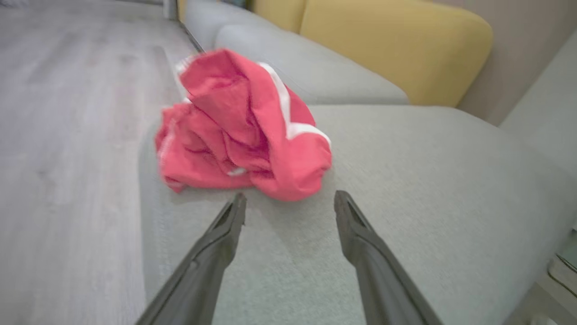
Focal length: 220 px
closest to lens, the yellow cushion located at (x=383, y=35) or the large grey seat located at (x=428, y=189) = large grey seat
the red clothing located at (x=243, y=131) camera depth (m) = 0.245
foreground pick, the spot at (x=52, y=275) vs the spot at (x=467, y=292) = spot at (x=467, y=292)
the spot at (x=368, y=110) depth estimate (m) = 0.587
